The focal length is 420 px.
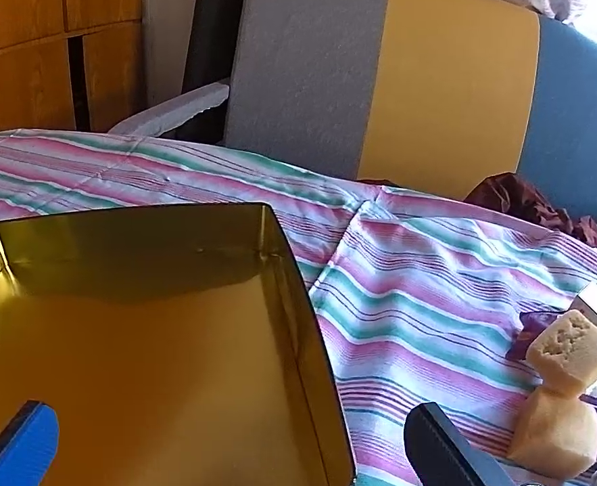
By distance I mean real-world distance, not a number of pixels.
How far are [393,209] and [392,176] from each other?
0.45m

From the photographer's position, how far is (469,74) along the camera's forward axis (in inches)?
33.35

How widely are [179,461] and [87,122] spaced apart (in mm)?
1234

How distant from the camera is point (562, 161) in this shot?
2.713ft

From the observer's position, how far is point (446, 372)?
300 millimetres

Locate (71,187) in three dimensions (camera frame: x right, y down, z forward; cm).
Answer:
(-29.2, -7.8, 48.1)

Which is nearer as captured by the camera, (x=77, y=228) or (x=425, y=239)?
(x=77, y=228)

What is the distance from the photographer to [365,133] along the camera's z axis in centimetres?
96.9

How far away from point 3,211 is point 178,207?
26.4 centimetres

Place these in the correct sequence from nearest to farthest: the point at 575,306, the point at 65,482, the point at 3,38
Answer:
the point at 65,482 → the point at 575,306 → the point at 3,38

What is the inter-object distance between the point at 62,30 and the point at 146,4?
16.02 inches

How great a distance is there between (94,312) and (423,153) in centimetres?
82.8

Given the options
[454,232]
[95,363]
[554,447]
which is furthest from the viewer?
[454,232]

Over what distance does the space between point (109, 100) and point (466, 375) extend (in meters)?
1.32

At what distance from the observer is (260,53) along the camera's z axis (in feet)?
3.26

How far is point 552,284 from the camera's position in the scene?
426 millimetres

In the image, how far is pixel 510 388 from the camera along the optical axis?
0.29 m

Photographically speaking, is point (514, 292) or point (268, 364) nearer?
point (268, 364)

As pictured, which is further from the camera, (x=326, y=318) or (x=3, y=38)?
(x=3, y=38)

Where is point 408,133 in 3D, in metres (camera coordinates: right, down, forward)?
(0.262, -0.258, 0.935)

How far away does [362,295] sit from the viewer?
0.37 metres

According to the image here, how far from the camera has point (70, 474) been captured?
19.2cm

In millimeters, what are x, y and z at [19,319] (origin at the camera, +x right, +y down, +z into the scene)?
(-229, 60, 285)
